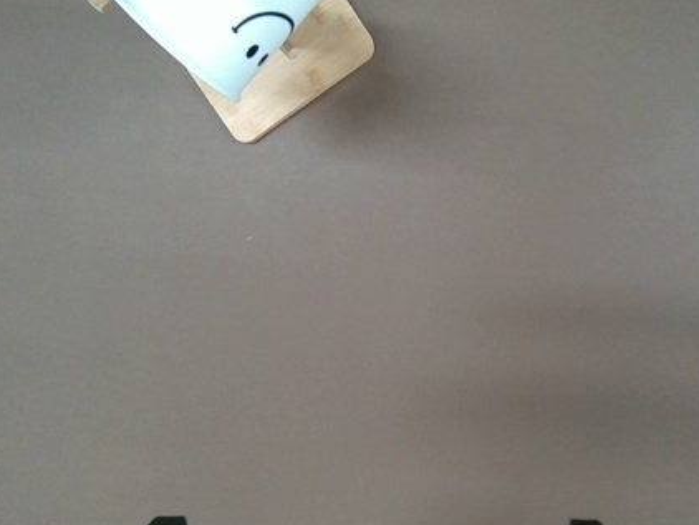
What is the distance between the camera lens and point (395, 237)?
642 mm

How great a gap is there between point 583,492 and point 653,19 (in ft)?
1.562

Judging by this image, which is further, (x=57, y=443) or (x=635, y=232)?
(x=57, y=443)

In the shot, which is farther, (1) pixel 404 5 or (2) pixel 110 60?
(2) pixel 110 60

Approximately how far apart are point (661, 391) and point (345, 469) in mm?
339

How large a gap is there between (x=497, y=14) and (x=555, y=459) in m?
0.447

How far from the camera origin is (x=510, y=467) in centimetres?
64.5

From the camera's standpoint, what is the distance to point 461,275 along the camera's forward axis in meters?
0.636

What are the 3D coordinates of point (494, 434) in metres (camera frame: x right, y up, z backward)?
(0.150, -0.179, -0.645)

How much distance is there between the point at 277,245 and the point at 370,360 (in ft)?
0.487

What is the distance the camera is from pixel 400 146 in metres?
0.634

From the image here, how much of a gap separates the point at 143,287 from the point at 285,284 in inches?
5.77

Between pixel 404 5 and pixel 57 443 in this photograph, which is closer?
pixel 404 5

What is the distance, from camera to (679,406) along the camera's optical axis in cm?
61.7

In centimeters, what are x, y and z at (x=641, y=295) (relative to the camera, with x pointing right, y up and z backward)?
(29.2, -3.2, -61.4)

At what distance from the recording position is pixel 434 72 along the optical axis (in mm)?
624

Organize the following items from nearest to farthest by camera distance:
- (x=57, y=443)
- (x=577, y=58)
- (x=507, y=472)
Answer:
1. (x=577, y=58)
2. (x=507, y=472)
3. (x=57, y=443)

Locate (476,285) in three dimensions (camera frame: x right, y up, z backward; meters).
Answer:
(0.127, -0.023, -0.635)

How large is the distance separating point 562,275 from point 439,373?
6.23 inches

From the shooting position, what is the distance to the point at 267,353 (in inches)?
26.30

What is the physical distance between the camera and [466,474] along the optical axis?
0.652 m

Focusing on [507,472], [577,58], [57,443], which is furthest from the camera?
[57,443]

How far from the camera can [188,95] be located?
2.154 ft
